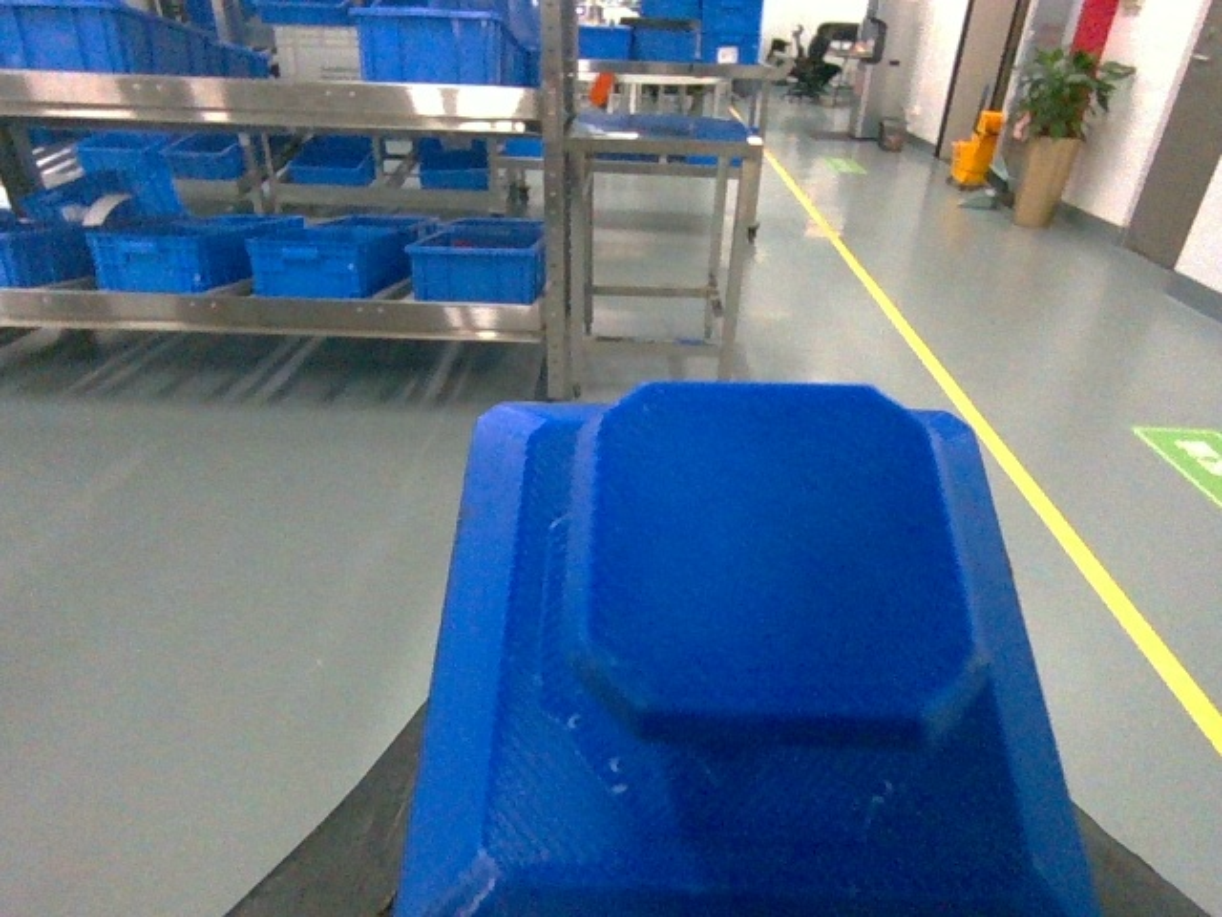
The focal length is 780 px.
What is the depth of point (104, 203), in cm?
242.9
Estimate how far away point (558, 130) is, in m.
1.998
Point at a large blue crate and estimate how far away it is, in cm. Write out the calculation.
Location: (41, 253)
Edge pixels: (46, 224), (46, 283)
Size in pixels = 283 - 224 = 59 px
Real size ≈ 16.5 cm
Depth = focal length × real size / size in pixels = 780 × 16.5 / 59 = 218.1 cm
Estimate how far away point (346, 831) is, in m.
0.067
